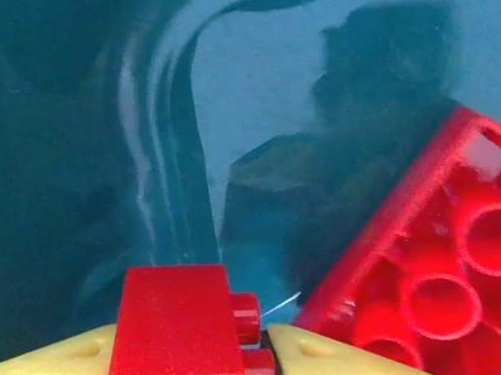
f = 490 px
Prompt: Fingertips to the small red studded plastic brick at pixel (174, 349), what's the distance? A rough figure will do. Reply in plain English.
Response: Around 2cm to the small red studded plastic brick at pixel (174, 349).

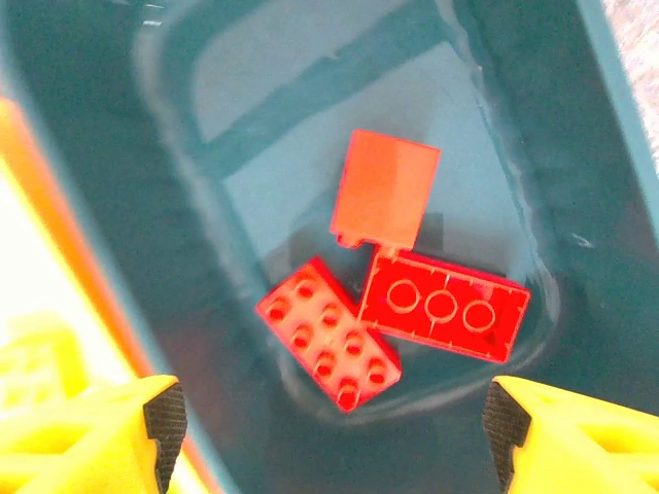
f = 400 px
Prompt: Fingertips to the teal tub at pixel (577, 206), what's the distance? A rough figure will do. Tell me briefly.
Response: Around 11cm to the teal tub at pixel (577, 206).

